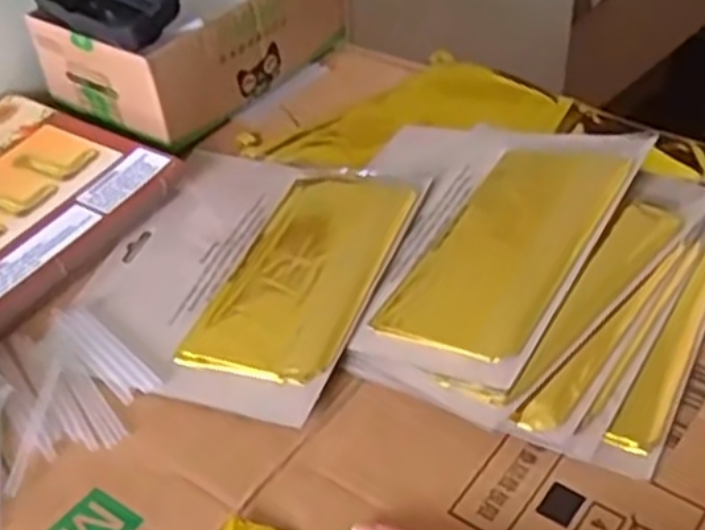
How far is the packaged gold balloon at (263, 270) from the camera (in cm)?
51.8
